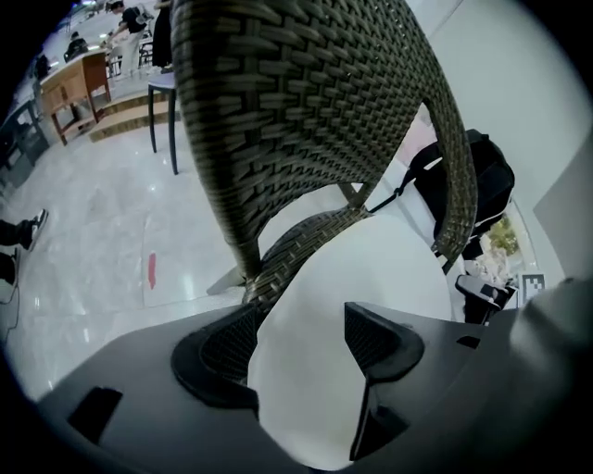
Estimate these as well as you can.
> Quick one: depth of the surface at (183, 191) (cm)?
roughly 49.9 cm
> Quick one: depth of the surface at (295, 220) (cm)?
roughly 67.6 cm
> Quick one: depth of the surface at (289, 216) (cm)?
roughly 67.6 cm
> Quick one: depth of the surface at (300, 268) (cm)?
roughly 16.3 cm
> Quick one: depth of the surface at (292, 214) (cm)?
roughly 68.7 cm
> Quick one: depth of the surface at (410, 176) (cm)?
roughly 48.2 cm
